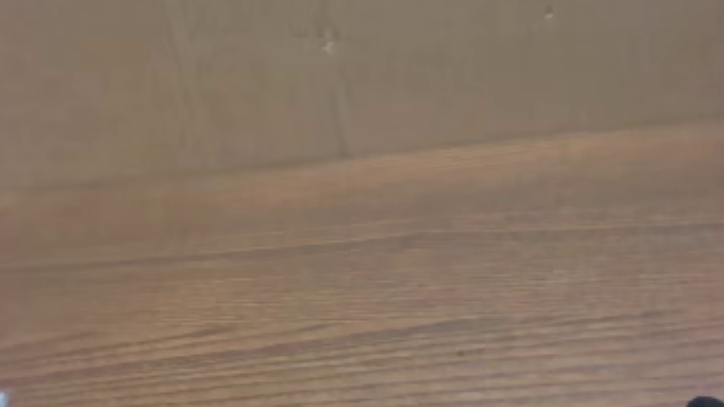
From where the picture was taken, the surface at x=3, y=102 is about 70.9 cm away.
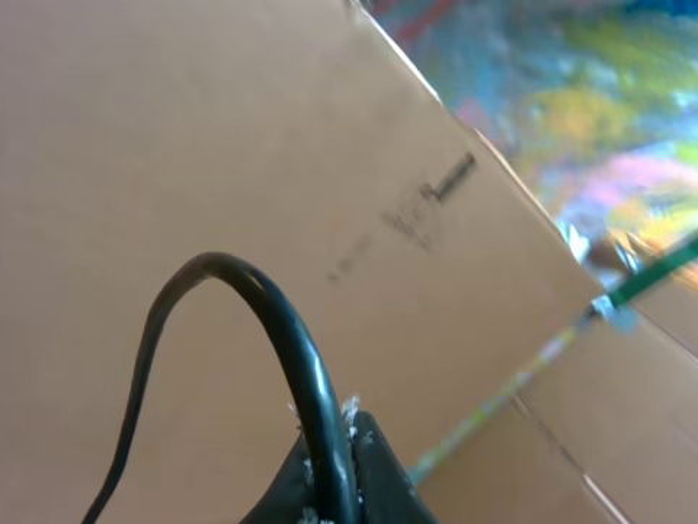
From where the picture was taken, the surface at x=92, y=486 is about 60.3 cm away.
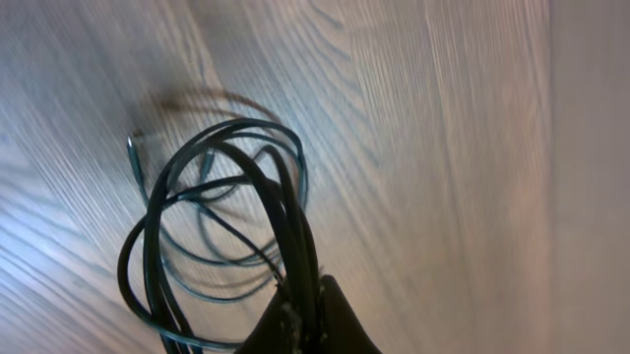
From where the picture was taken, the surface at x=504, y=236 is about 46.3 cm away.
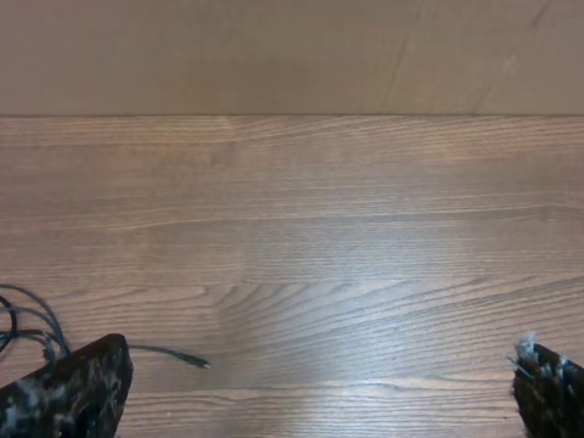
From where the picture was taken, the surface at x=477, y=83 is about 53.0 cm away.
